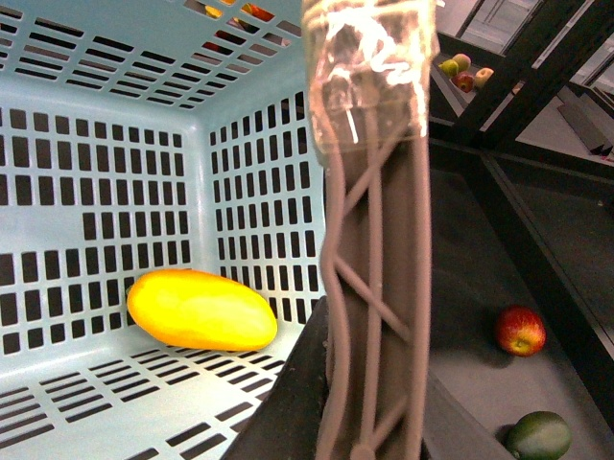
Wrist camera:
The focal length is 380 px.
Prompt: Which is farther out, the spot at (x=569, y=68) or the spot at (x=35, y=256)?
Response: The spot at (x=569, y=68)

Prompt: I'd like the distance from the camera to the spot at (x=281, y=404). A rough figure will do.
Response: 6 cm

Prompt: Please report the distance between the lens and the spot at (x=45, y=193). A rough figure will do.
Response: 27 cm

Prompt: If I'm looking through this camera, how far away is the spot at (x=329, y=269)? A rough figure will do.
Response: 7 cm

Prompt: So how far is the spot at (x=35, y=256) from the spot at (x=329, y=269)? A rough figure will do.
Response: 28 cm

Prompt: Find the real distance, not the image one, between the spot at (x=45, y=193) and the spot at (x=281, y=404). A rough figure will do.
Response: 28 cm

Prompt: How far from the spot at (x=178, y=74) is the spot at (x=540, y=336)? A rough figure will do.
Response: 67 cm

